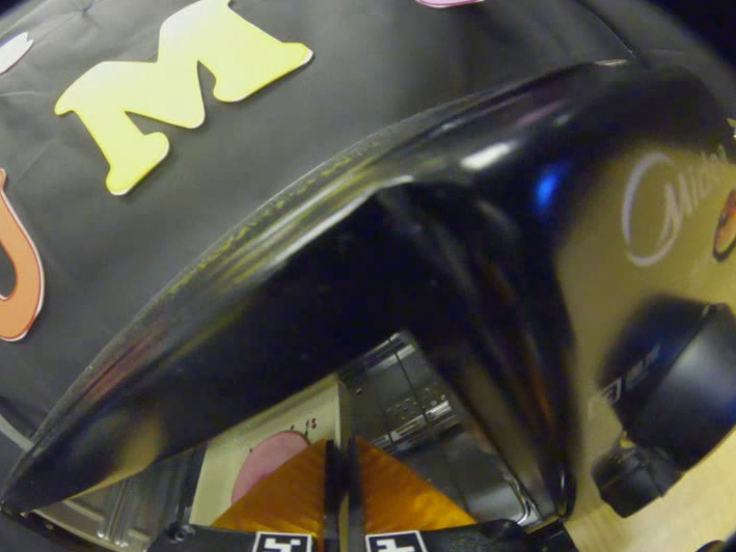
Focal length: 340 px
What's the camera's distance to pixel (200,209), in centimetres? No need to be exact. Roughly 40 centimetres.
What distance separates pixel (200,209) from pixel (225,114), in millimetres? It comes to 152 millimetres.
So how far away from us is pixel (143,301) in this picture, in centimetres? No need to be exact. 41 centimetres or so.
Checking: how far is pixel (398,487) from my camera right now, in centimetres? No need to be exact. That's 9 centimetres.
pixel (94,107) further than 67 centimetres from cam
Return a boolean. false
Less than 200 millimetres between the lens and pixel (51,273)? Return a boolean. false
